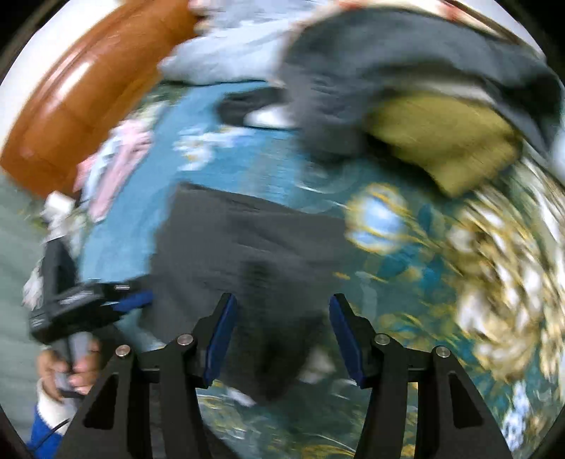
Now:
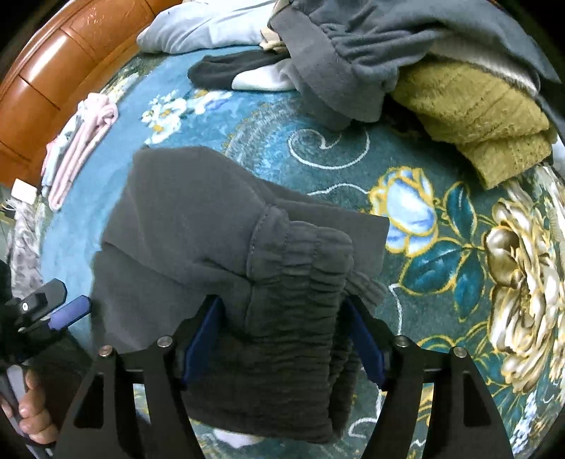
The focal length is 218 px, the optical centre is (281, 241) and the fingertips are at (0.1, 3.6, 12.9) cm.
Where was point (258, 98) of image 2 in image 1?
[271, 135]
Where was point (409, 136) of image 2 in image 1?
[385, 160]
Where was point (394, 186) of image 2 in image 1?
[371, 202]
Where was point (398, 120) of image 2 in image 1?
[374, 148]
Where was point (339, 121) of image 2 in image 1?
[326, 155]
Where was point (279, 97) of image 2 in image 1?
[286, 134]
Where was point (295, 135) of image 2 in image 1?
[297, 166]
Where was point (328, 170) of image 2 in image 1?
[322, 193]
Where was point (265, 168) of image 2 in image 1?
[276, 193]
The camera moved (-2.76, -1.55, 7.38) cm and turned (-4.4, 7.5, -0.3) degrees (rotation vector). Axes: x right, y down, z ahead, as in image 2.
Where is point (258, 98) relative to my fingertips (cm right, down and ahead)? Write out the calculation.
In image 1: (271, 135)
Lens distortion: too large to triangulate
Depth ~ 23.6 cm
Right of the camera ~ -2.9 cm
Down from the camera ~ -18.6 cm
Offset = (right, down, depth) - fingertips = (-2.9, -18.6, 23.6) - (0.1, 3.6, 12.9) = (-3.0, -22.2, 10.7) cm
Between the fingers? no
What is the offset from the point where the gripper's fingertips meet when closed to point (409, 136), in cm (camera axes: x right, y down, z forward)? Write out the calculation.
In image 1: (385, 160)
Lens distortion: too large to triangulate
Depth ~ 17.7 cm
Right of the camera ~ 13.3 cm
Down from the camera ~ -10.9 cm
Offset = (right, down, depth) - fingertips = (13.3, -10.9, 17.7) - (0.1, 3.6, 12.9) = (13.2, -14.5, 4.8) cm
Between the fingers? no
